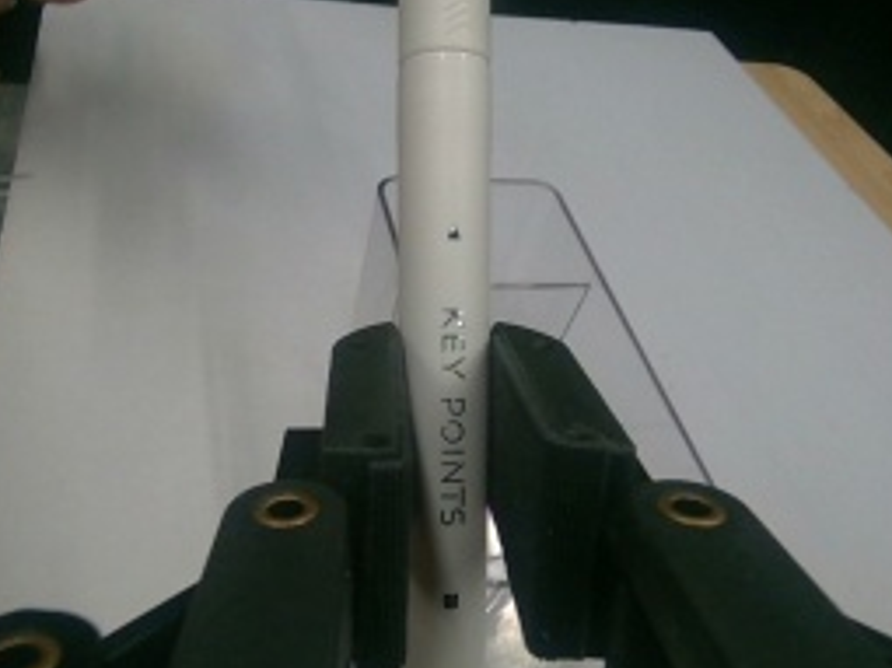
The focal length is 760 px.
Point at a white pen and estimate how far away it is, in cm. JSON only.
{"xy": [459, 396], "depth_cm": 9.9}
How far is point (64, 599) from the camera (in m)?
0.236
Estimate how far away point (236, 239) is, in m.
0.359
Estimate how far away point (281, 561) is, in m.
0.062
